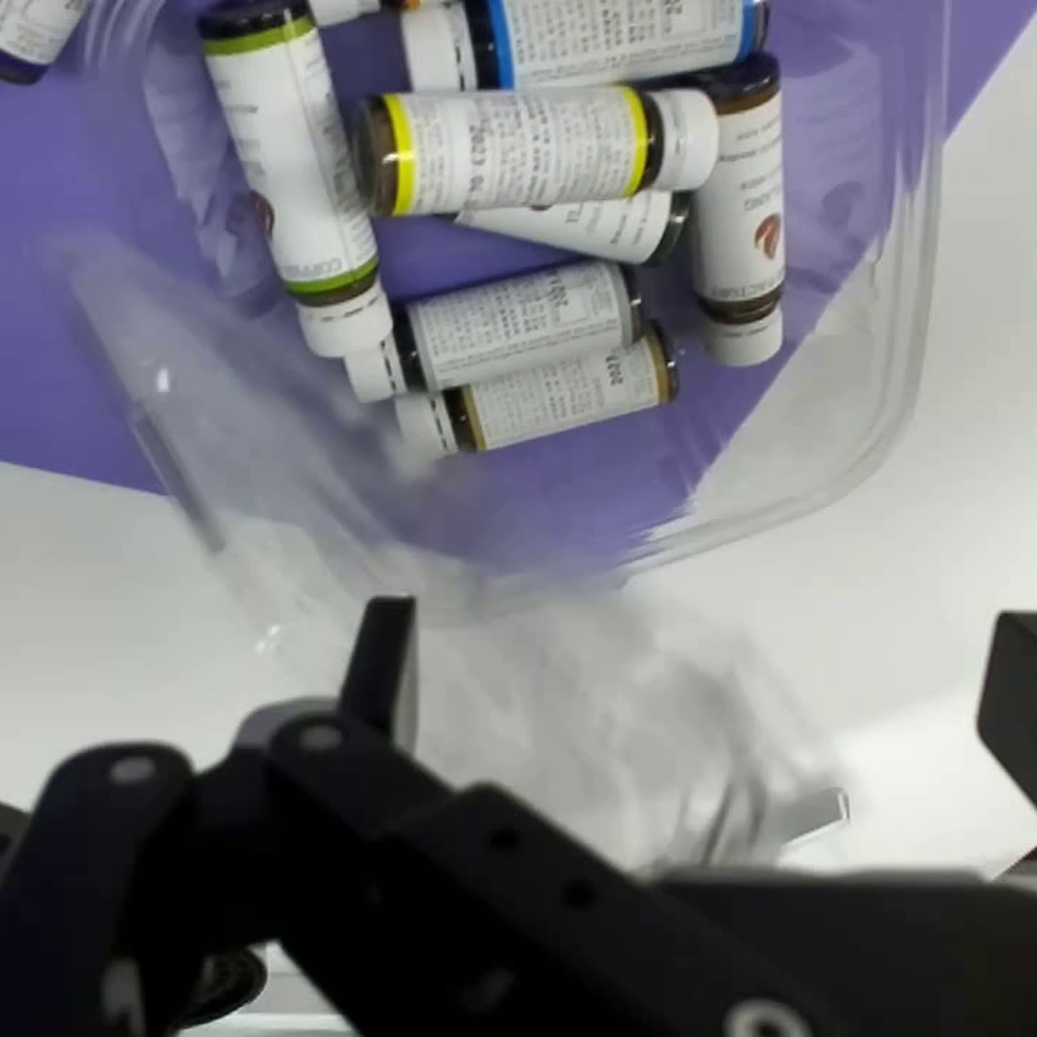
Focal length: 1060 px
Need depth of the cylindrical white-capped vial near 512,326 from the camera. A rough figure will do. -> approximately 27 centimetres
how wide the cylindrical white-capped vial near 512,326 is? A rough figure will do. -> approximately 2 centimetres
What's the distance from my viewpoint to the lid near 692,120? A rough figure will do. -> approximately 23 centimetres
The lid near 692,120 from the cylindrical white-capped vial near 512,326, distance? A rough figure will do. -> approximately 7 centimetres
